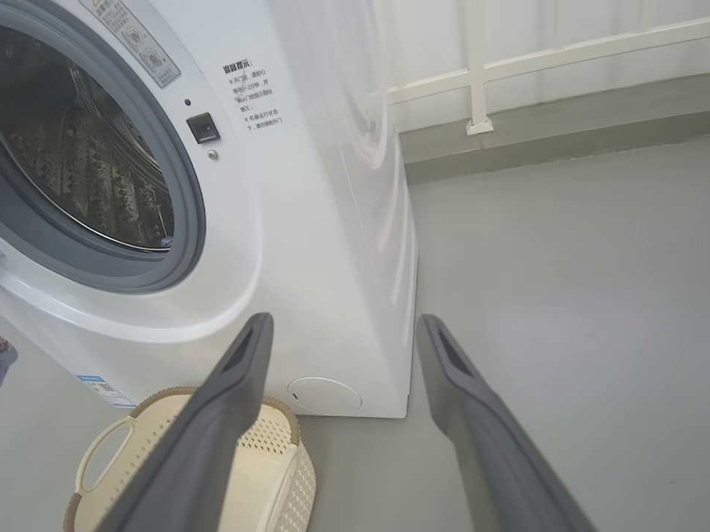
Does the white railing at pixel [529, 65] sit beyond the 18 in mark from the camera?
Yes
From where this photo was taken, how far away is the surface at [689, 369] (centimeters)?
49.5
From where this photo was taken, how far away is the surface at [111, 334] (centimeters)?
50.3
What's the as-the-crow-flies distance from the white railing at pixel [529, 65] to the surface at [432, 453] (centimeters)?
106.0
